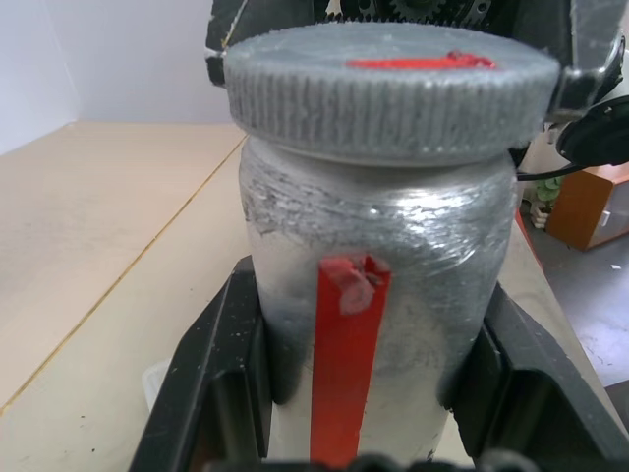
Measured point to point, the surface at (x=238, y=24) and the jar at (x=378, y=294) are 2.0 in apart.
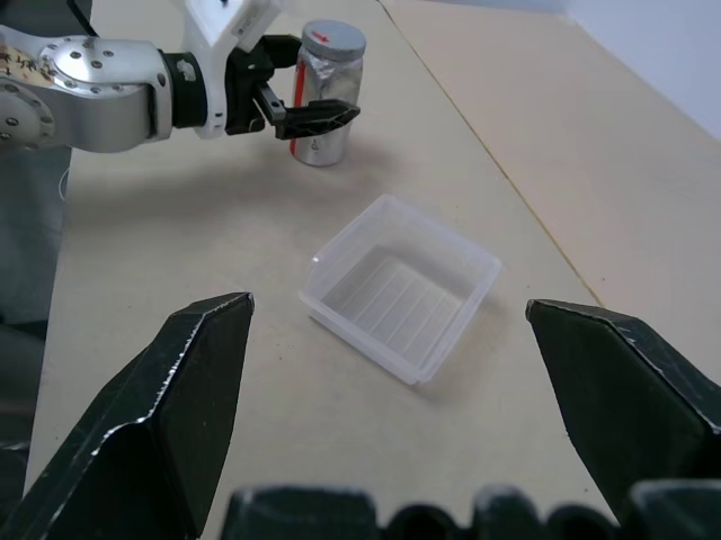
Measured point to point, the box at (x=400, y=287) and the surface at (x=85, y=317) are 7.9 in apart.
